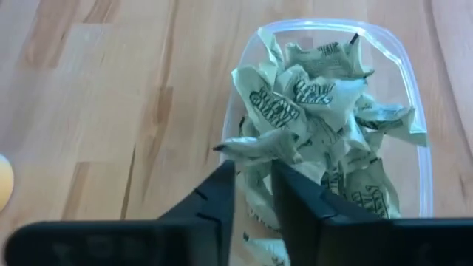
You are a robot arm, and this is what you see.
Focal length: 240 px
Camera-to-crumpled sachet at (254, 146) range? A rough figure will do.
11 cm
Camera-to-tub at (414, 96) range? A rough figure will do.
17 cm
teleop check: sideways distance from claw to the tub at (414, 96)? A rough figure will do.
right by 12 cm
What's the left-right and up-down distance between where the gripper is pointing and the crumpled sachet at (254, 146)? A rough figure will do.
left by 0 cm, up by 1 cm
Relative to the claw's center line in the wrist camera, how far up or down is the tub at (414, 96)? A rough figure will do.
up by 2 cm
